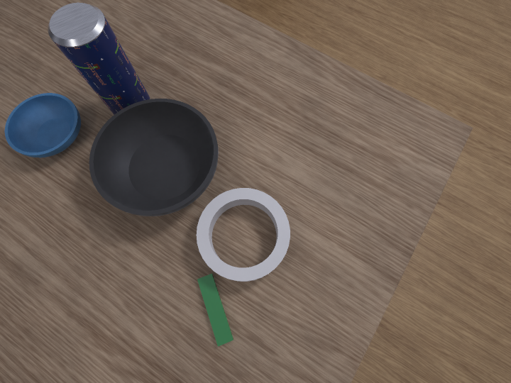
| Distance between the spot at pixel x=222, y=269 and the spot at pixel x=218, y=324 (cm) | 5.8 |
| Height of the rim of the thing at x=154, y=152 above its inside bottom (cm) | 3.9 |
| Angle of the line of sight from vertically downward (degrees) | 18 |
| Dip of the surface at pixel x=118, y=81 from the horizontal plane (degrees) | 90 |
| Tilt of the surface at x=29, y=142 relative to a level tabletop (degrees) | 32 |
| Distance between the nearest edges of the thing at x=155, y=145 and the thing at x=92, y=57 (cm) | 0.8 |
